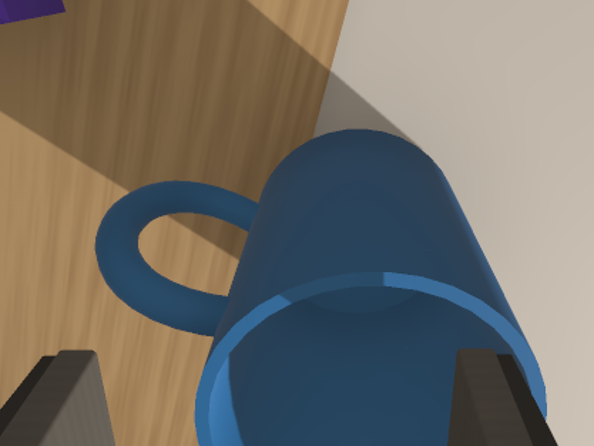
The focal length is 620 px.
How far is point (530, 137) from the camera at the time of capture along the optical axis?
0.698ft

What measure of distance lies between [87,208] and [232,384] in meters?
0.107

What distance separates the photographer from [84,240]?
0.237 metres

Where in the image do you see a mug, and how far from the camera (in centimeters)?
(339, 362), 20.7 centimeters

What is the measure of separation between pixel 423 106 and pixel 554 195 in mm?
60

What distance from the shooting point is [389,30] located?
0.203 m

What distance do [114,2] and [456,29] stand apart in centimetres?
11.0

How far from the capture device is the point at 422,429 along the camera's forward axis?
6.67 inches

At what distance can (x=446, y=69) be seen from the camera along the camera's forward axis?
20.6 cm

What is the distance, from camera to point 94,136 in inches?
8.69

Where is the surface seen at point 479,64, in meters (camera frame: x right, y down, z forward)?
(0.061, -0.053, 0.205)

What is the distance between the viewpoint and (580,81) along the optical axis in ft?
0.671

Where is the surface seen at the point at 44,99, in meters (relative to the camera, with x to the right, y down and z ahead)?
(-0.085, -0.042, 0.217)

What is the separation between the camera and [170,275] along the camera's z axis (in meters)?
0.240
